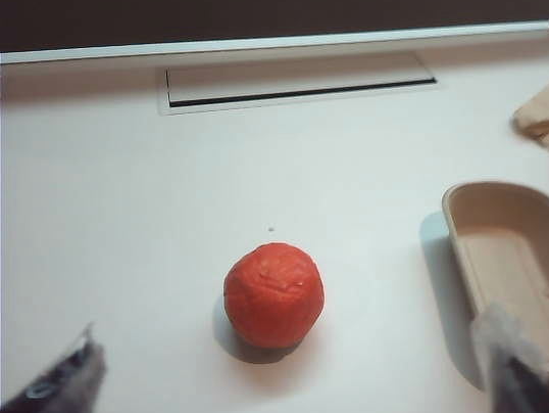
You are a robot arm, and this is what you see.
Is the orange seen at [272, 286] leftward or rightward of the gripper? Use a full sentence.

In the photo, the orange seen at [272, 286] is found to the left of the gripper.

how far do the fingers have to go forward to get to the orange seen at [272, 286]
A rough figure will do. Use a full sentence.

In the gripper's forward direction, the gap from the tips to the orange seen at [272, 286] measures 7 in.

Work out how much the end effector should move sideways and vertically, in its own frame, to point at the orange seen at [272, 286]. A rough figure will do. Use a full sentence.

Aligning the claw with the orange seen at [272, 286] in the tool frame takes 1 in left and 5 in down.

